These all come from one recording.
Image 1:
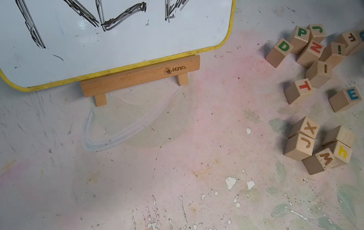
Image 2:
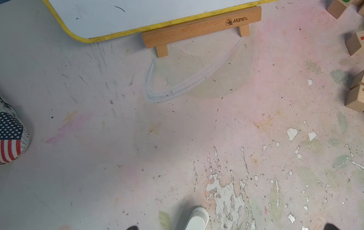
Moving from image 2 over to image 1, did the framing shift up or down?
Up.

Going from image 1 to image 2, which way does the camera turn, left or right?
Left.

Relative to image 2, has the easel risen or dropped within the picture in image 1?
Dropped.

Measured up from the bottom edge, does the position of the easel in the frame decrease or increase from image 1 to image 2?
Increase.

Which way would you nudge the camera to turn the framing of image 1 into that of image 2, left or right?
Left.

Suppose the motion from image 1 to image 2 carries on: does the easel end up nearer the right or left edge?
Right.

